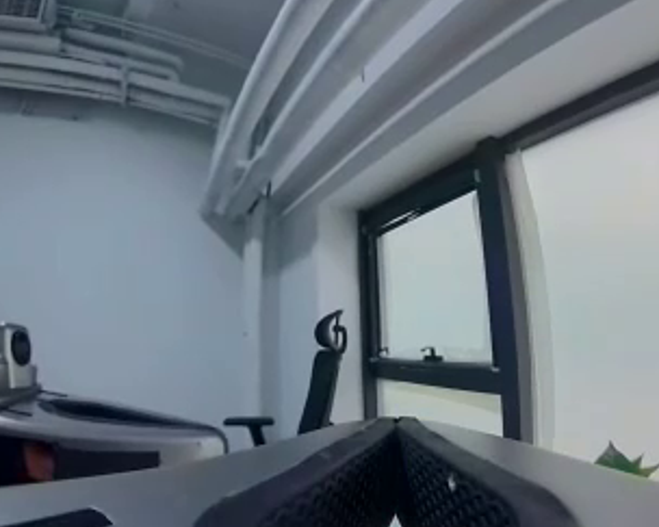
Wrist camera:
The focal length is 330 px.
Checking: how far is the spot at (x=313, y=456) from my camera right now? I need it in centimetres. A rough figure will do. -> 8
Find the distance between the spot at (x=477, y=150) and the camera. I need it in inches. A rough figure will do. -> 45
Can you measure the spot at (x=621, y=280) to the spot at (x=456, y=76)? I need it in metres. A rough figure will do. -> 0.84
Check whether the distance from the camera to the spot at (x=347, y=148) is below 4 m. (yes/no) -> yes
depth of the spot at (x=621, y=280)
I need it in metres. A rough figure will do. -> 0.72
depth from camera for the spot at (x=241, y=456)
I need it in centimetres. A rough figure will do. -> 8
